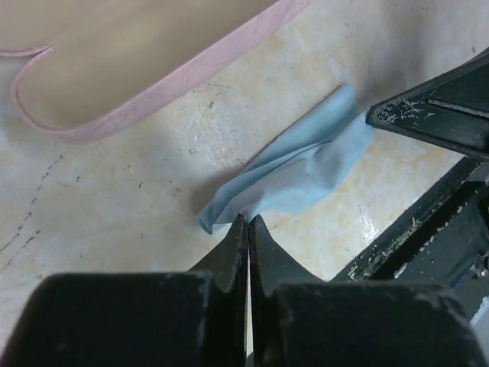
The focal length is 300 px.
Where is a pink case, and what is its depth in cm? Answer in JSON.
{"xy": [46, 93], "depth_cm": 13.2}
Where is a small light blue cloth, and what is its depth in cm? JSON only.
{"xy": [309, 160], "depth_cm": 18.6}
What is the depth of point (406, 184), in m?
0.250
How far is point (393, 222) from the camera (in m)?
0.246
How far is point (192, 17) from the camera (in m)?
0.159
